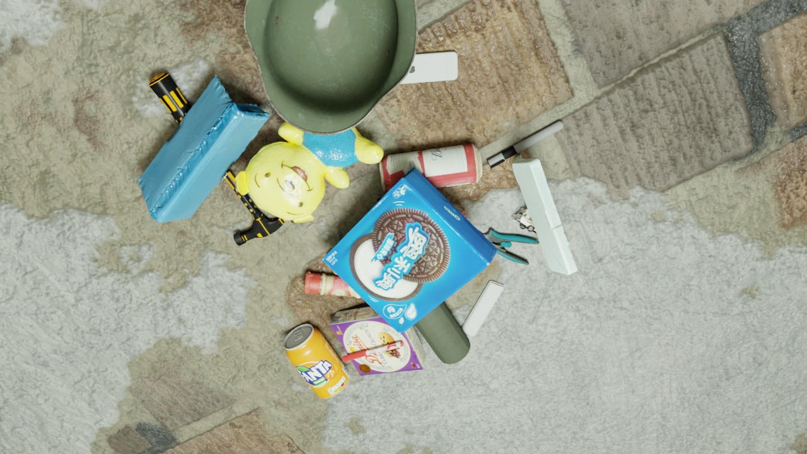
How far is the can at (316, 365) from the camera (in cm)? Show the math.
Edge pixels: (291, 329), (339, 392)
Real size ≈ 15.6 cm
Size in the image = √((339 - 291)² + (392 - 329)²) = 79 px
Focal length ≈ 580 px
Distance = focal length · real size / size in the image = 580 · 15.6 / 79 = 114.5 cm
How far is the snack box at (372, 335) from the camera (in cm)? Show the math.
Edge pixels: (338, 339), (420, 340)
Real size ≈ 16.0 cm
Size in the image = √((420 - 338)² + (340 - 339)²) = 82 px
Distance = focal length · real size / size in the image = 580 · 16.0 / 82 = 113.2 cm
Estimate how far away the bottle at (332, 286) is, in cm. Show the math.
Edge pixels: (304, 291), (360, 296)
Real size ≈ 10.6 cm
Size in the image = √((360 - 304)² + (296 - 291)²) = 56 px
Distance = focal length · real size / size in the image = 580 · 10.6 / 56 = 109.8 cm
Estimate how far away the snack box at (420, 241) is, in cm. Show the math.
Edge pixels: (365, 302), (458, 209)
Real size ≈ 22.1 cm
Size in the image = √((458 - 365)² + (302 - 209)²) = 132 px
Distance = focal length · real size / size in the image = 580 · 22.1 / 132 = 97.1 cm
